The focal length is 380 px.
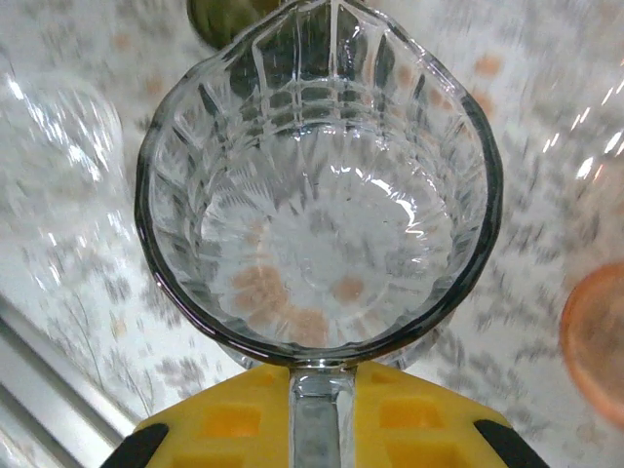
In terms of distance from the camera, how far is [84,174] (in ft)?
0.97

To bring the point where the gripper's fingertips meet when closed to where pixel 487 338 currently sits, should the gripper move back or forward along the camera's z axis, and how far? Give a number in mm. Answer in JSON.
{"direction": "forward", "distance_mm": 147}

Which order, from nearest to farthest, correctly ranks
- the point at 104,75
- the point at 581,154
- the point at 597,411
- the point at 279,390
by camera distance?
the point at 279,390 < the point at 597,411 < the point at 581,154 < the point at 104,75

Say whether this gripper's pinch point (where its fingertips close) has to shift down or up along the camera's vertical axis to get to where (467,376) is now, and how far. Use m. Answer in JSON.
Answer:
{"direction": "down", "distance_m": 0.054}

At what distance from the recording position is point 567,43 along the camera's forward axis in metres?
0.29

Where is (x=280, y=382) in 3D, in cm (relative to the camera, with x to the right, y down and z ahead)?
(-0.7, 3.1, 7.8)

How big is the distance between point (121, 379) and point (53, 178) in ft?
0.55

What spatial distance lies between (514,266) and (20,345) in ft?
1.13

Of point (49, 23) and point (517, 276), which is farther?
point (49, 23)

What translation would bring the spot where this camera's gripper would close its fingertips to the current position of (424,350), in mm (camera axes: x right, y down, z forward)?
(69, 39, 149)

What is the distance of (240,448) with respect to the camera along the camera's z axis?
0.06m

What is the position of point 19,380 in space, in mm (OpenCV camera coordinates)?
(-204, 102, 260)

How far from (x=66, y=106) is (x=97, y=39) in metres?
0.07

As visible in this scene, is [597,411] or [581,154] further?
[581,154]

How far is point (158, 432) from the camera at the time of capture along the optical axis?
0.06m

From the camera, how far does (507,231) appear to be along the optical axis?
0.26m

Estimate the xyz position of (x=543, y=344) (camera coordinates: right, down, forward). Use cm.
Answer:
(14.3, 6.9, 23.6)

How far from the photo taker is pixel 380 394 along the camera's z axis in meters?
0.07

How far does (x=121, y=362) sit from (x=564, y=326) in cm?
29.0

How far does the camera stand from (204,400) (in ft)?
0.23

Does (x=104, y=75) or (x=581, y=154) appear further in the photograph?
(x=104, y=75)

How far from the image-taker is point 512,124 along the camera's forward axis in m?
0.27

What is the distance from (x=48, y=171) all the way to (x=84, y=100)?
0.214ft

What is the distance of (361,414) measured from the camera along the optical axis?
2.66 inches

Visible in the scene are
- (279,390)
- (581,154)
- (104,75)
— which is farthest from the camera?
(104,75)

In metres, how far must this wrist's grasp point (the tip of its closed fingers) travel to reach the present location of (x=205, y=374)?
0.18
